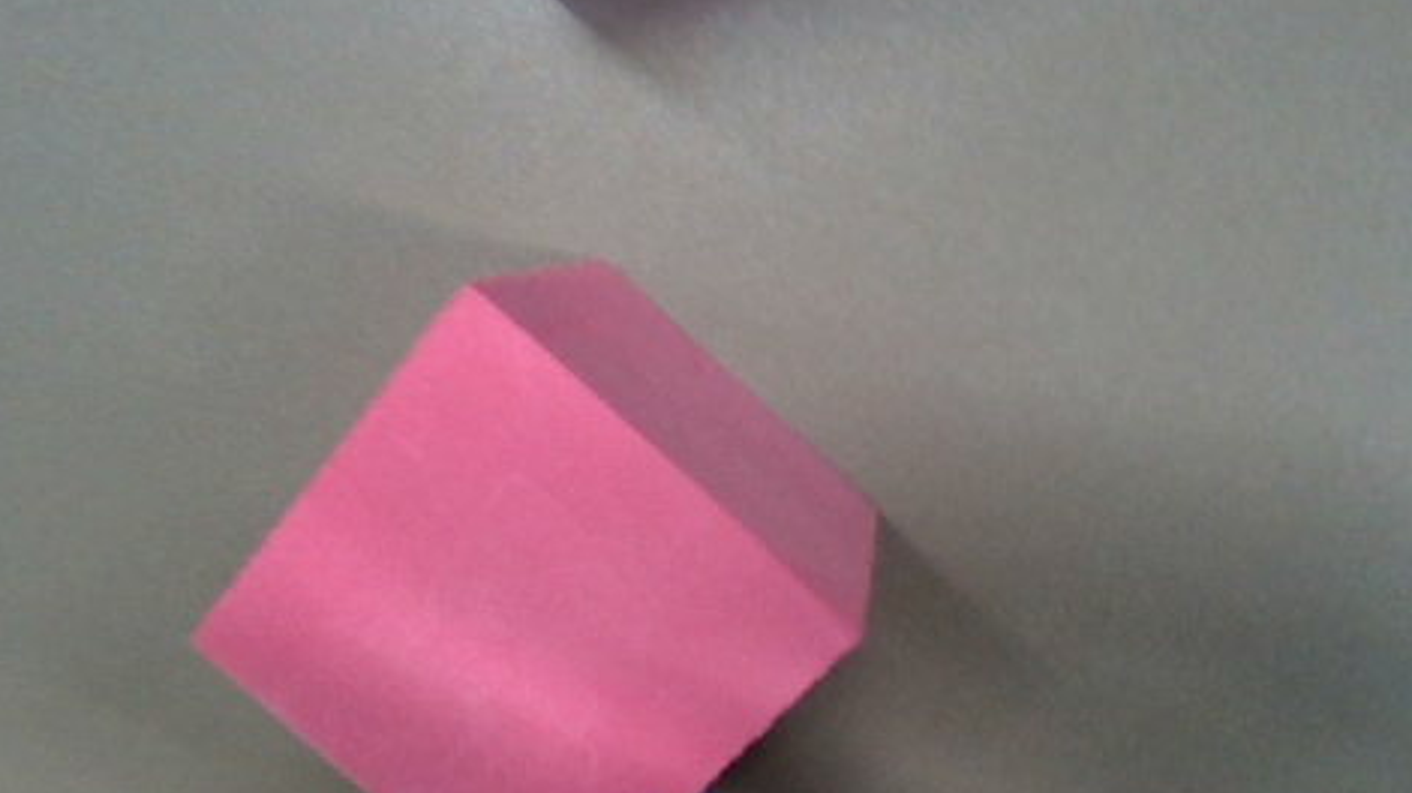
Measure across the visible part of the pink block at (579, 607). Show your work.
Actual size ≈ 5.8 cm
Opposite edges: (361, 420), (742, 747)
Apparent size = √((742 − 361)² + (747 − 420)²) = 502 px
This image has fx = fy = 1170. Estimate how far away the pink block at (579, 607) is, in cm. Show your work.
Depth = focal length × actual size ÷ apparent size = 1170 × 5.8 ÷ 502 = 13.5 cm
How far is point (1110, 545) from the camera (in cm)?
18.5
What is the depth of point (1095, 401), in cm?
17.9
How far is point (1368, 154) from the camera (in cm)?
16.5
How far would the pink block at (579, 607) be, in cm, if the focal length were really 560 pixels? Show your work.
Depth = focal length × actual size ÷ apparent size = 560 × 5.8 ÷ 502 = 6.5 cm
